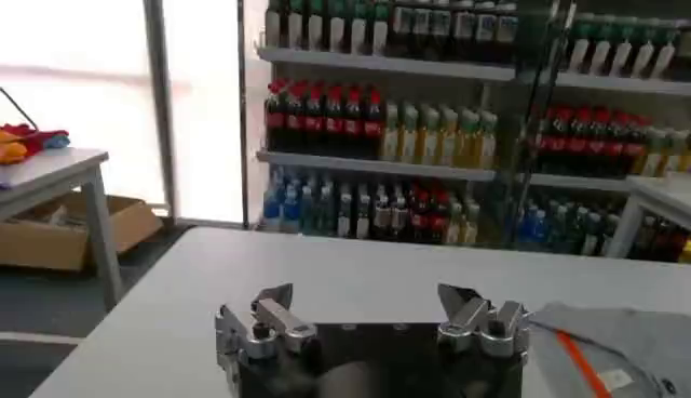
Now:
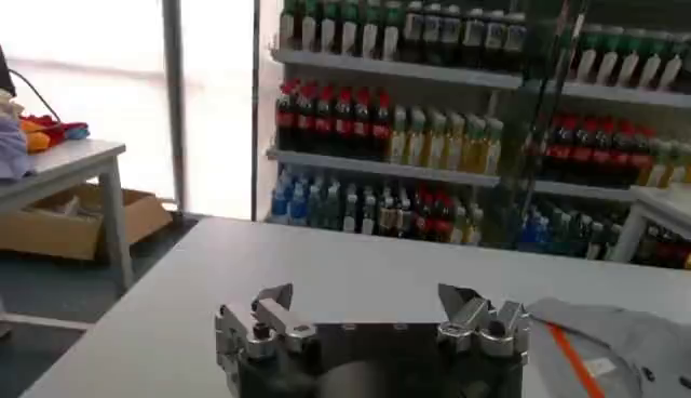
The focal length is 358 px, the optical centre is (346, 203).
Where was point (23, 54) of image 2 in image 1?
out of view
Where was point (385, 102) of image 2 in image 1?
[377, 98]
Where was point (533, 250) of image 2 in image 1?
[531, 244]
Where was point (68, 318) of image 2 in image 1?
[58, 333]
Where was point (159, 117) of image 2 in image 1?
[145, 120]
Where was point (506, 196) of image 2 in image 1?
[503, 190]
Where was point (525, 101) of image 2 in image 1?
[518, 93]
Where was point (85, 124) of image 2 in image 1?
[65, 132]
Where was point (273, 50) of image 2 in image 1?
[259, 48]
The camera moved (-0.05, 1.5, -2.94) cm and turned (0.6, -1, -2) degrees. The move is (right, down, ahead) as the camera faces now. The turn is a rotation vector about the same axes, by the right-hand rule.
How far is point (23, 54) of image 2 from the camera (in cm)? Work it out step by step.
Match in image 1: out of view, so can't triangulate
Depth ~ 193.2 cm
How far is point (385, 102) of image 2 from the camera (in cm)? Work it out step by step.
Match in image 1: (377, 98)
Lens distortion: small
With the camera's turn undone = (377, 98) rotated by (-0.6, 1, 2) degrees = (387, 103)
Disparity in x = 387 - 385 = 2 px, too small to triangulate
Depth ~ 133.5 cm
